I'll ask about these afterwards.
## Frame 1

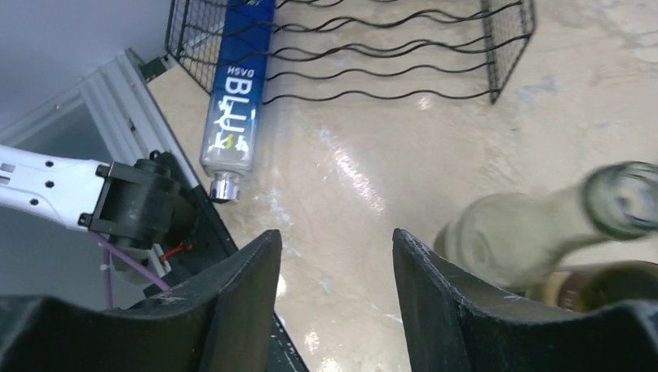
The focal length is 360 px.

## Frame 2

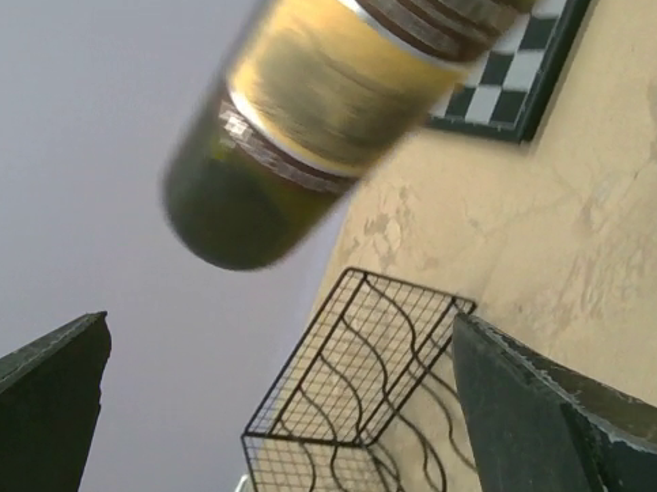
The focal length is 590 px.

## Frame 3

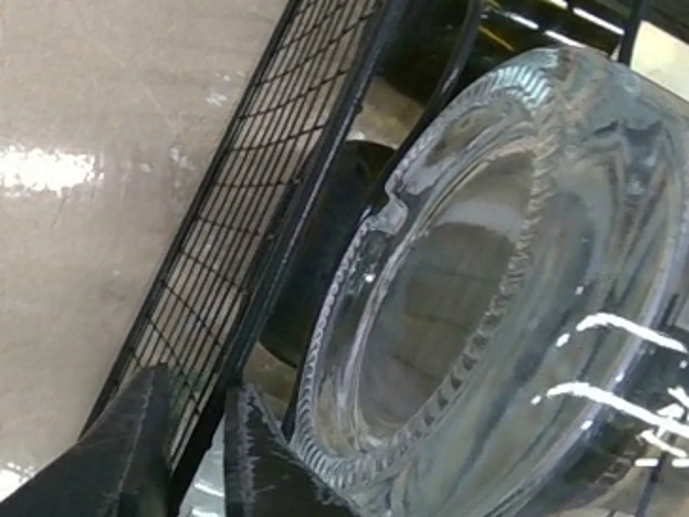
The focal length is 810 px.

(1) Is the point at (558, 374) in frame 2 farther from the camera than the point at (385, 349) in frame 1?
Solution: No.
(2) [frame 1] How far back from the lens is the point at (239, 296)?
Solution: Approx. 8.5cm.
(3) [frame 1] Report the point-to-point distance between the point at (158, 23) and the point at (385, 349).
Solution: Approx. 57.1cm.
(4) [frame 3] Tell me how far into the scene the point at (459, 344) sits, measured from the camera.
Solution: Approx. 14.0cm.
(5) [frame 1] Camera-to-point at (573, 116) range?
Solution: Approx. 44.1cm.
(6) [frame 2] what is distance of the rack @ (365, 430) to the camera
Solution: Approx. 62.6cm.
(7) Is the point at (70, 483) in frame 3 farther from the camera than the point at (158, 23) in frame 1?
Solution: No.
